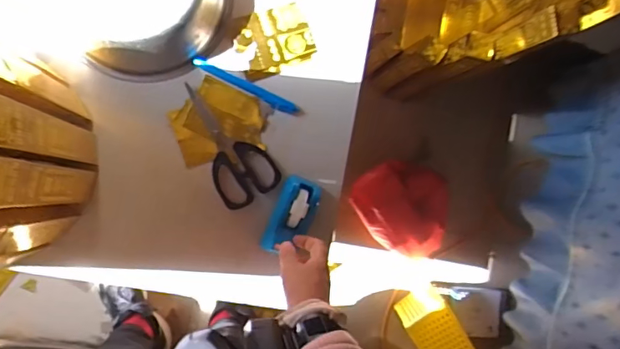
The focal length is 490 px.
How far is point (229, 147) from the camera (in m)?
0.691
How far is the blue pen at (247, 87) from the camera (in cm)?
71.6
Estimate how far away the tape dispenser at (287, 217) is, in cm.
68.8
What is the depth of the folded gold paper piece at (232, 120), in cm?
70.4
